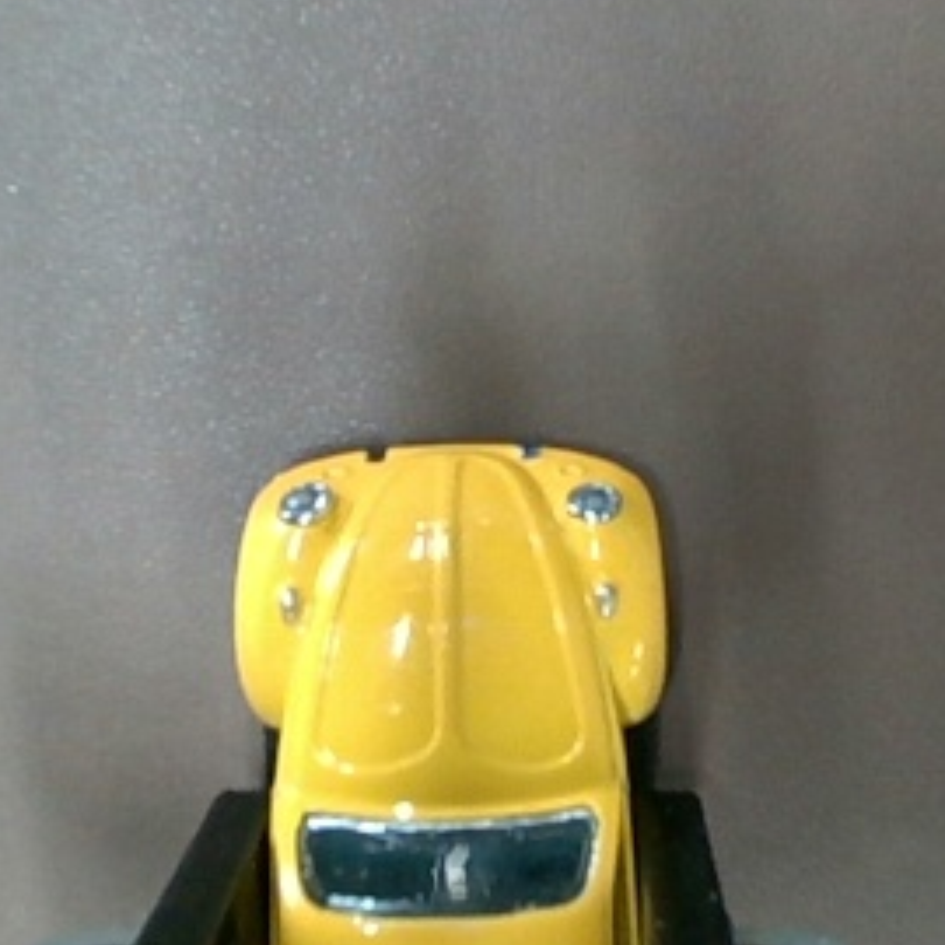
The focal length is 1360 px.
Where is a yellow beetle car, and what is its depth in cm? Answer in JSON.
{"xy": [446, 607], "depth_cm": 13.3}
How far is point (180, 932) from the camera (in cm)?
12.9
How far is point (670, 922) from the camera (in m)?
0.129
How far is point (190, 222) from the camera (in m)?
0.158
